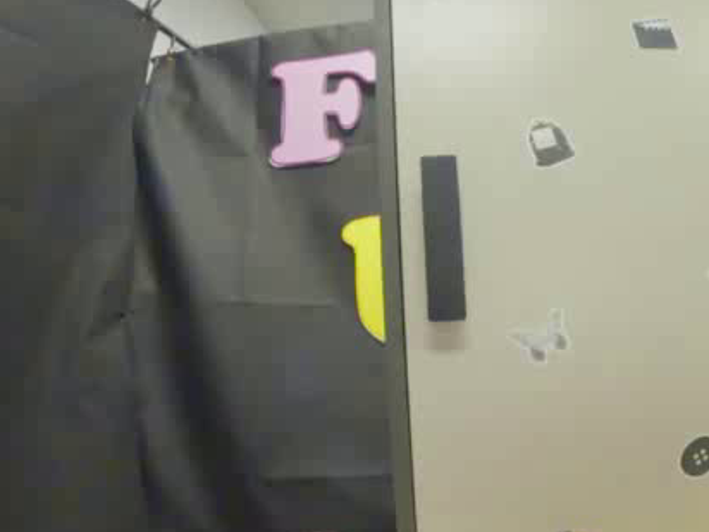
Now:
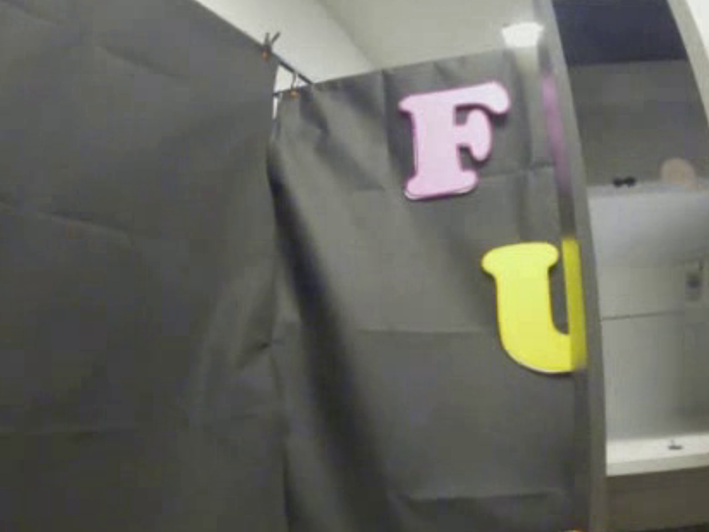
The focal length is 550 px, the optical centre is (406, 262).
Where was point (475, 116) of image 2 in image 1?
[346, 84]
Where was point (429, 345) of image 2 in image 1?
[285, 317]
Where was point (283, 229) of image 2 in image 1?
[144, 198]
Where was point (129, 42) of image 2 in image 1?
[5, 5]
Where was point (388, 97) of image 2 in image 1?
[261, 64]
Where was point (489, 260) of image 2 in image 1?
[349, 231]
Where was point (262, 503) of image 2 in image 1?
[118, 479]
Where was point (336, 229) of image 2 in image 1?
[195, 198]
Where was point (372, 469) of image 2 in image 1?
[227, 445]
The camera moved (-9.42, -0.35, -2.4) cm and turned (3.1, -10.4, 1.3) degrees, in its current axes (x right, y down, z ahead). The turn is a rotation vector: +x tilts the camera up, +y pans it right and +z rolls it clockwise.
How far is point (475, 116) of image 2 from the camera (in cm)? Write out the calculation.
Same point in image 1: (346, 84)
Lens distortion: too large to triangulate
Depth by eye ≈ 130.9 cm
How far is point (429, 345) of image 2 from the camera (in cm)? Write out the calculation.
Same point in image 1: (285, 317)
Lens distortion: too large to triangulate
Depth by eye ≈ 110.3 cm
